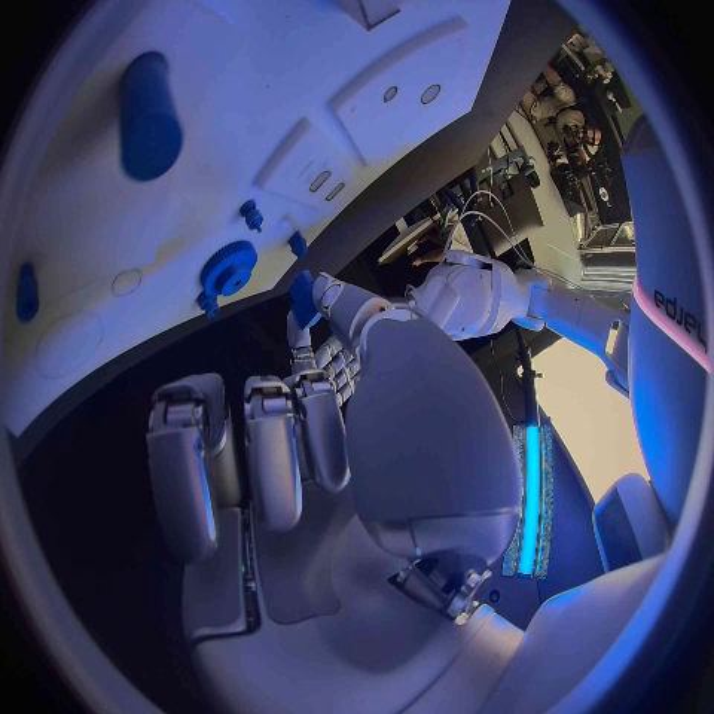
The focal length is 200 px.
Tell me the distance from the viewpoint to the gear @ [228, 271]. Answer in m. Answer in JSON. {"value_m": 0.159}
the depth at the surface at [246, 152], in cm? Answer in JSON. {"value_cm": 8.5}
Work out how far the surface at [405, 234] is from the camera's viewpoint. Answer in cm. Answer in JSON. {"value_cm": 143.6}
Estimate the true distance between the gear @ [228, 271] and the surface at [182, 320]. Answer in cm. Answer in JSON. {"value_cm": 8.6}
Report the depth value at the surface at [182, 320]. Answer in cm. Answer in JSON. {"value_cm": 17.7}
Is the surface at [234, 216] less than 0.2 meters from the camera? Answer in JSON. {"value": true}
